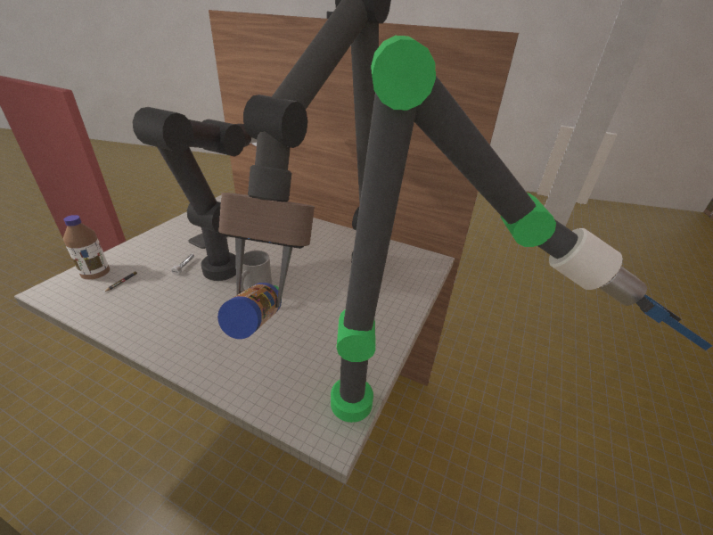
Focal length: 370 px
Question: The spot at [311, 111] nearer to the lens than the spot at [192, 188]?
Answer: no

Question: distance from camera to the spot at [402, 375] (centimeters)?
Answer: around 153.0 cm

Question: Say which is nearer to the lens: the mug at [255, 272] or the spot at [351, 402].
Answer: the spot at [351, 402]

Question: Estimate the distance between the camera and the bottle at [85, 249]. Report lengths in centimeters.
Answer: around 86.3 cm

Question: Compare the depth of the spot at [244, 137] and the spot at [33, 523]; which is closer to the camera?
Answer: the spot at [244, 137]

